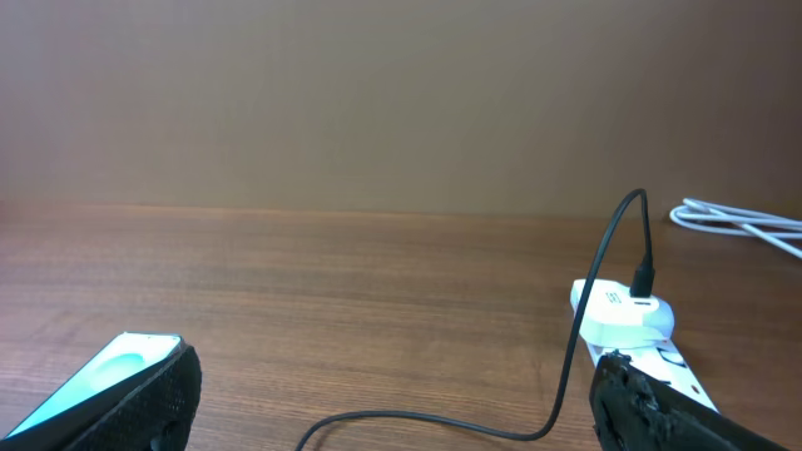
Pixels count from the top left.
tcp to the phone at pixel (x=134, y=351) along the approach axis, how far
21 centimetres

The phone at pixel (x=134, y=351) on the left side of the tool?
yes

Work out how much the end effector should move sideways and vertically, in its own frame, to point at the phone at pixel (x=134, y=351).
left by 24 centimetres, down by 18 centimetres

